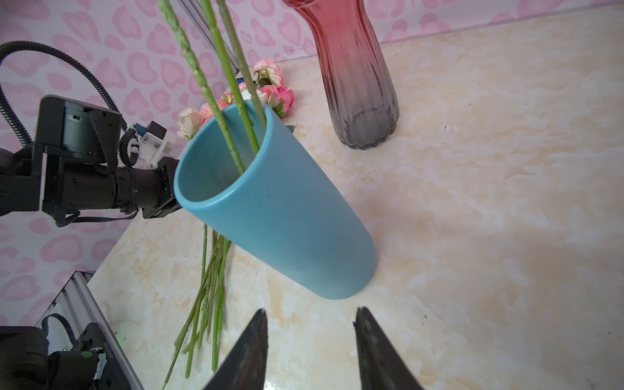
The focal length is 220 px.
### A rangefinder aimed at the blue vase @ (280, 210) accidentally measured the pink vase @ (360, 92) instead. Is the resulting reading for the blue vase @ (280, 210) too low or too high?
too high

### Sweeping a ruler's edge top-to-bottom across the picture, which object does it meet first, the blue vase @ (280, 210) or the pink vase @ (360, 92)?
the pink vase

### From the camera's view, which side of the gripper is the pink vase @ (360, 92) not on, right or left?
left

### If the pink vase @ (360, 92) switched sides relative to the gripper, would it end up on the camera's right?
no

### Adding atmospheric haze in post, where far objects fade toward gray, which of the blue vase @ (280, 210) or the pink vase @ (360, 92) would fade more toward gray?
the pink vase

